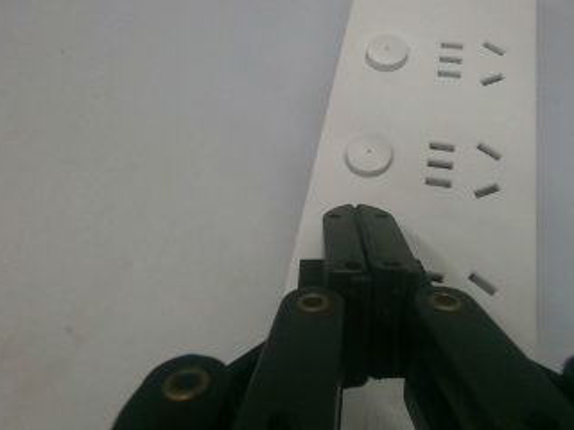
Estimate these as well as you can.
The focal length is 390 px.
Q1. Work out how far pixel [356, 269] is from the camera's viewpoint. (in m) No need to be exact. Format: JSON
A1. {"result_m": 0.08}

Q2. Give a pixel on a white power strip, and its distance along the optical axis in m. Format: JSON
A2. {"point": [433, 115], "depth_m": 0.13}

Q3. Not the pixel distance, the real one: how far is pixel [286, 298] from pixel [388, 221] in m? No need to be exact. Format: JSON
A3. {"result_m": 0.03}

Q4. Check whether the camera can see a pale desk. Format: JSON
A4. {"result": true}

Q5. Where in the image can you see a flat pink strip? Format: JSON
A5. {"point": null}

